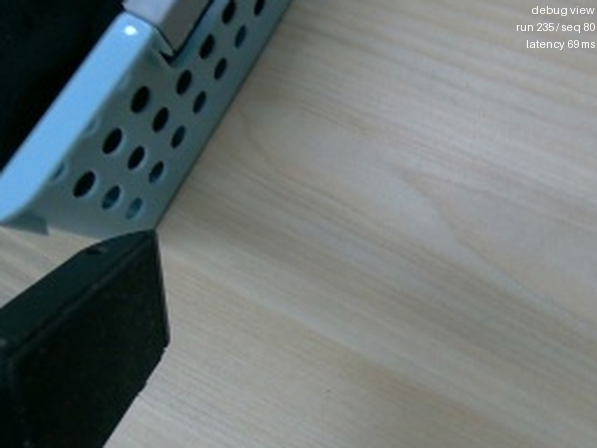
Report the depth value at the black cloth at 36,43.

175 millimetres

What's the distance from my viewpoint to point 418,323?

181 millimetres

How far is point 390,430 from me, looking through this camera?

175 millimetres

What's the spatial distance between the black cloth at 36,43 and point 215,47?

56 millimetres

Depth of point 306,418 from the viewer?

182 millimetres

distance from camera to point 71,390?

69 millimetres

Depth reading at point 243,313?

195 millimetres

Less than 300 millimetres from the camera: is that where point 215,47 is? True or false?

True

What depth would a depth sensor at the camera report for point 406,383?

177 millimetres

